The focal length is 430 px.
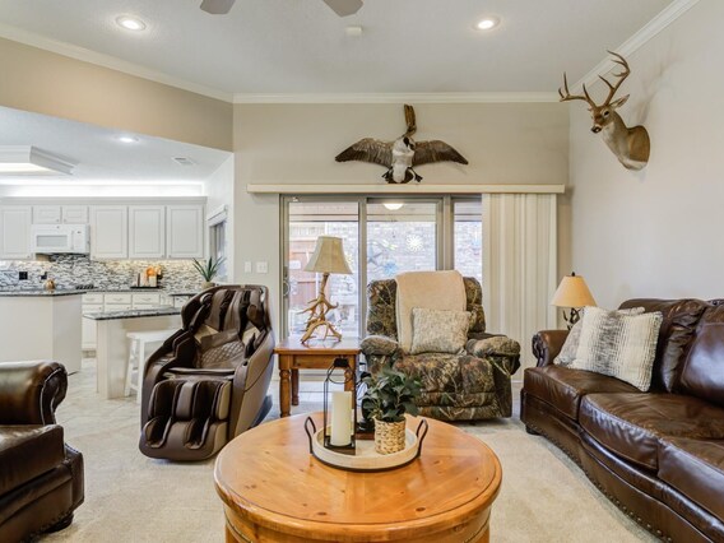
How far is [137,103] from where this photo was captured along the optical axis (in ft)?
12.7

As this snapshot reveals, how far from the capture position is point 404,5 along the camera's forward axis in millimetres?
2909

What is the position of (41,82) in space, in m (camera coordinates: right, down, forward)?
(-2.54, -1.50, 3.40)

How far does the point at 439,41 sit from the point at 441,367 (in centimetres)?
253

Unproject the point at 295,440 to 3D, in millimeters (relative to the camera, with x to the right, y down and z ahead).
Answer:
(-275, 694, 1756)

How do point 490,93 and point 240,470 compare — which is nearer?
point 240,470

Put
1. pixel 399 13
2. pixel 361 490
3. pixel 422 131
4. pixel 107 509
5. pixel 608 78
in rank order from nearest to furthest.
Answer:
pixel 361 490, pixel 107 509, pixel 399 13, pixel 608 78, pixel 422 131

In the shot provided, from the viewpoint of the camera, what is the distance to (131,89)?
3849 mm

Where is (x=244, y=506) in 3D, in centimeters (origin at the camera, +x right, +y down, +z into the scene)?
(-34, 69, 125)

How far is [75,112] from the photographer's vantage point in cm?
358

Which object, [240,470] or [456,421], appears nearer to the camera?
[240,470]

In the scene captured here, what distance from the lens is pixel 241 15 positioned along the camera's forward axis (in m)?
3.01

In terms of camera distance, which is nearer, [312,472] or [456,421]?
[312,472]

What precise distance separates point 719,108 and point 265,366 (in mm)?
3401

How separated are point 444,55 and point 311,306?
2372mm

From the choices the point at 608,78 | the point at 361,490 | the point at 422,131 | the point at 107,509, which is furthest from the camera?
the point at 422,131

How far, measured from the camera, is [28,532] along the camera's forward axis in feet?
5.64

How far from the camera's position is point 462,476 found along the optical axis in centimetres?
143

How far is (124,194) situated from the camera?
6.52m

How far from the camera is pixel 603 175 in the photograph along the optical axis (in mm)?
3835

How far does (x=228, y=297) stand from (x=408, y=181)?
7.00ft

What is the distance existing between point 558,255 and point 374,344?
246 centimetres

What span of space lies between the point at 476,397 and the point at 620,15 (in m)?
2.91
